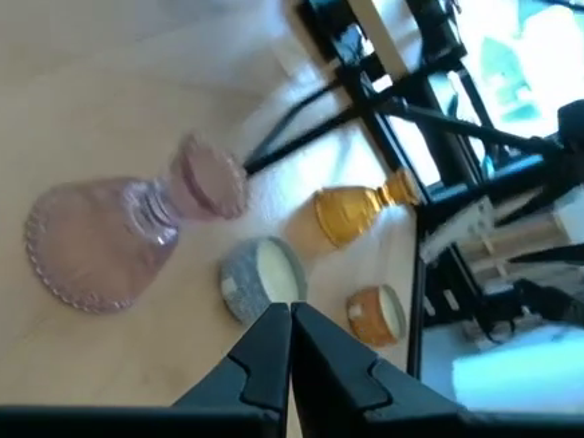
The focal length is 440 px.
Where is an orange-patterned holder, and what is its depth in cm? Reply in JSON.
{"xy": [374, 310], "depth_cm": 40.1}
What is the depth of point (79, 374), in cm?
19.6
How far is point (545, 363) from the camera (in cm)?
266.9
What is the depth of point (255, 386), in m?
0.064
